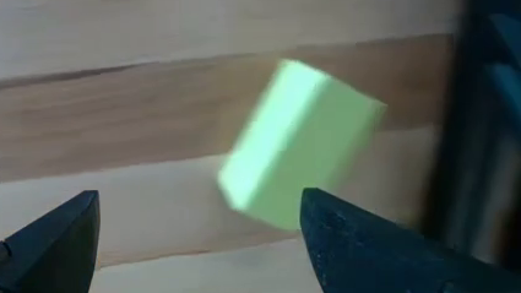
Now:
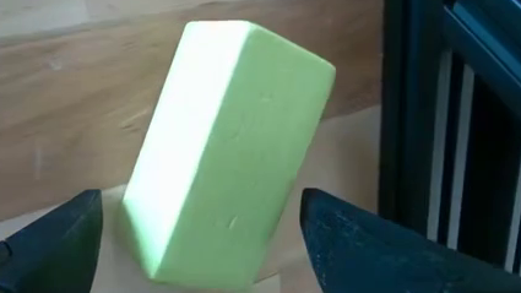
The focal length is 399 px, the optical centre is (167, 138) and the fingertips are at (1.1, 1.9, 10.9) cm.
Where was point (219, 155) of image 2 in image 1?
[287, 154]
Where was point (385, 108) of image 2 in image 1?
[445, 128]
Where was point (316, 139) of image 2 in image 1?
[376, 143]
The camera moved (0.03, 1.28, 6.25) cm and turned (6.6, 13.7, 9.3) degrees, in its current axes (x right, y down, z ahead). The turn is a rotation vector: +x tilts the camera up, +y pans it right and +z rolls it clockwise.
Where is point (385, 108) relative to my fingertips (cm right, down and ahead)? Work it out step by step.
Same point in image 1: (445, 128)
Lens distortion: small
With the camera's turn undone = (445, 128) rotated by (-6.6, -13.7, -9.3) degrees = (320, 140)
Disparity in x = 320 - 385 = -65 px
Pixels from centre = 320 - 167 = 153 px
Depth = (focal length * move right - pixels from centre * move ahead) / disparity = (399 * 0.03 - 153 * 6.25) / (-65) = (11.97 - 956.25) / (-65) = -944.28 / (-65) = 14.5 cm
Right of the camera = (x - centre x) * depth / focal length = (385 - 167) * 14.5 / 399 = 7.9 cm
Down from the camera = (y - centre y) * depth / focal length = (108 - 138) * 14.5 / 399 = -1.1 cm
Offset = (right, down, depth) - fingertips = (7.9, -1.1, 14.5) - (1.1, 1.9, 10.9) = (6.8, -3.0, 3.6) cm
Between the fingers? no
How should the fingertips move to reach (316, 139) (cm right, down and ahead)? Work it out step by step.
Same point in image 1: (376, 143)
Lens distortion: small
With the camera's turn undone = (376, 143) rotated by (-6.6, -13.7, -9.3) degrees = (269, 163)
Disparity in x = 269 - 316 = -47 px
Pixels from centre = 269 - 167 = 102 px
Depth = (focal length * move right - pixels from centre * move ahead) / disparity = (399 * 0.03 - 102 * 6.25) / (-47) = (11.97 - 637.5) / (-47) = -625.53 / (-47) = 13.3 cm
Right of the camera = (x - centre x) * depth / focal length = (316 - 167) * 13.3 / 399 = 5.0 cm
Down from the camera = (y - centre y) * depth / focal length = (139 - 138) * 13.3 / 399 = 0.0 cm
Offset = (right, down, depth) - fingertips = (5.0, 0.0, 13.3) - (1.1, 1.9, 10.9) = (3.9, -1.9, 2.4) cm
Between the fingers? no
